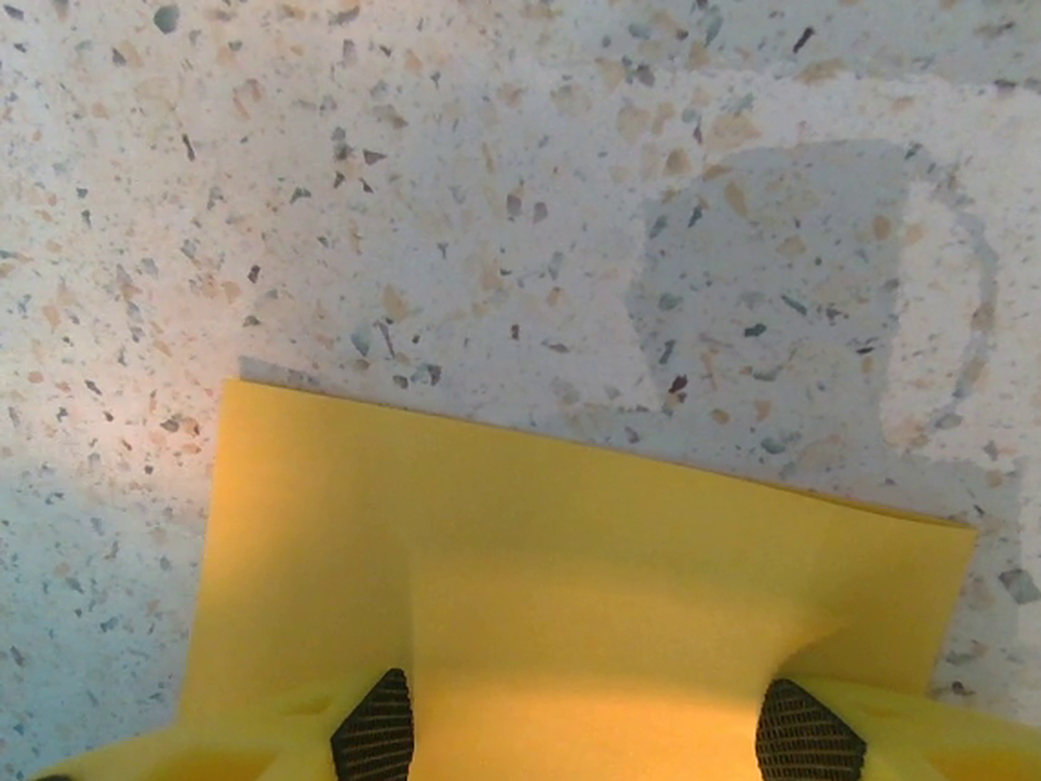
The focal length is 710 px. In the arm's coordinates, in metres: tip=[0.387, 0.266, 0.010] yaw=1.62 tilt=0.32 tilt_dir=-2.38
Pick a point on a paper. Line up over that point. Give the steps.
Paper: at (582, 523)
Spot straight below the gripper: (599, 691)
Error right in the picture: about -0.002 m
Error up in the picture: about 0.023 m
Picture right, in the arm's axes = (cos(yaw), sin(yaw)) = (cos(1.62), sin(1.62)) = (-0.049, 0.999)
Picture up, in the arm's axes = (-sin(yaw), cos(yaw)) = (-0.999, -0.049)
Move = error right * picture right + error up * picture up = -0.002 * (-0.049, 0.999) + 0.023 * (-0.999, -0.049) = (-0.023, -0.003) m
Target = tip + move = (0.387, 0.266) + (-0.023, -0.003) = (0.364, 0.263) m
Distance to move = sqrt((-0.023)^2 + (-0.003)^2) = 0.023 m
Lined up to begin with (within 0.02 m)? 0.023 >= 0.02, so no
